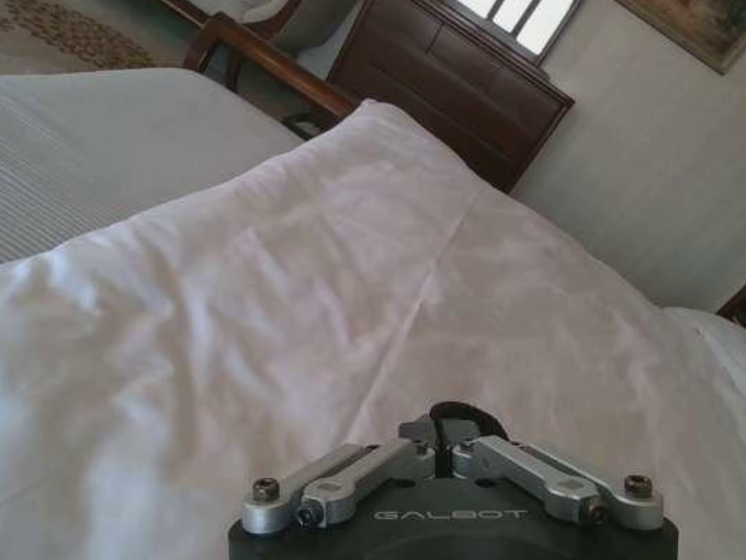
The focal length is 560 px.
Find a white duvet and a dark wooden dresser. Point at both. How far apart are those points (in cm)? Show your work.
White duvet: pixel (283, 313), depth ≈ 53.3 cm
Dark wooden dresser: pixel (411, 55), depth ≈ 272.1 cm
Offset in the image plane ≈ 122.1 cm
Depth offset = 272.1 - 53.3 = 218.8 cm
Total distance = sqrt(offset in the image plane^2 + depth offset^2) = sqrt(122.1^2 + 218.8^2) = 250.6 cm
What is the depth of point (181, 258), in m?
0.516
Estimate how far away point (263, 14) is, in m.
2.552
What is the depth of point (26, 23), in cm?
211.0
